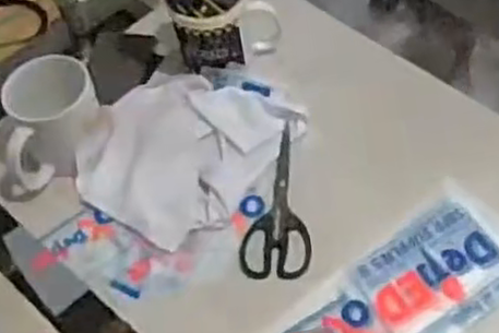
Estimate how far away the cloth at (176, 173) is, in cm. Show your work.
Edge pixels: (278, 94), (153, 245)
Actual size across the view ≈ 19.5 cm
Size in pixels = √((278 - 153)² + (245 - 94)²) = 196 px
Focal length ≈ 750 px
Distance = focal length · actual size / size in pixels = 750 · 19.5 / 196 = 74.6 cm
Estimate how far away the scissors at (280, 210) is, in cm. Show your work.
Edge pixels: (285, 123), (285, 279)
Actual size across the view ≈ 15.1 cm
Size in pixels = 279 - 123 = 156 px
Distance = focal length · actual size / size in pixels = 750 · 15.1 / 156 = 72.6 cm
